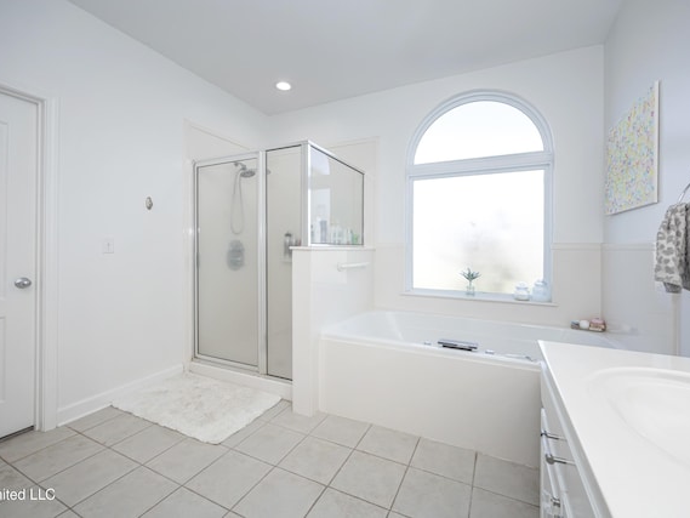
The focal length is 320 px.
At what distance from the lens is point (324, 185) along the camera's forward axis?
2.61 meters

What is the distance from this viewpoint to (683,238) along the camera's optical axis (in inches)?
50.7

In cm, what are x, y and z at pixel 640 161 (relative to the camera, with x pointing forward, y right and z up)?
(191, 171, 56)

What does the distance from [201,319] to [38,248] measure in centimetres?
130

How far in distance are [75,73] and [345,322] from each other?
2541mm

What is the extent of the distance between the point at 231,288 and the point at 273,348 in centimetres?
67

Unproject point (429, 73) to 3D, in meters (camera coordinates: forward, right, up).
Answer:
(2.95, 0.77, 1.69)

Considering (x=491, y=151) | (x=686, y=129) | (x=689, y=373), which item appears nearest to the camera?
(x=689, y=373)

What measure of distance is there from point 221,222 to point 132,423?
5.31 feet

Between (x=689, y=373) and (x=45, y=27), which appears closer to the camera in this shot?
(x=689, y=373)

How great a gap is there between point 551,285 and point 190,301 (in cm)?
314

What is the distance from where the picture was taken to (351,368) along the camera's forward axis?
220 cm

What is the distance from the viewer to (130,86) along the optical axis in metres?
2.41

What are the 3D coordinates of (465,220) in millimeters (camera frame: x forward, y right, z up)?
(3085, 1134, 369)

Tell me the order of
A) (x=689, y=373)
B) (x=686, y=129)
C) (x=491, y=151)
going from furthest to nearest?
(x=491, y=151), (x=686, y=129), (x=689, y=373)

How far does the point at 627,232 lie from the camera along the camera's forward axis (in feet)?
6.99

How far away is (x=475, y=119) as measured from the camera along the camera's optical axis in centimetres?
302

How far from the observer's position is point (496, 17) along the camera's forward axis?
7.41 feet

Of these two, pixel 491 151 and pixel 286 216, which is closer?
pixel 286 216

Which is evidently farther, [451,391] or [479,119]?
[479,119]

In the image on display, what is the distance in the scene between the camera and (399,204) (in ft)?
10.5

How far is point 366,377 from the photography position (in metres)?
2.15

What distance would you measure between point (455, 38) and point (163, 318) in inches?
127
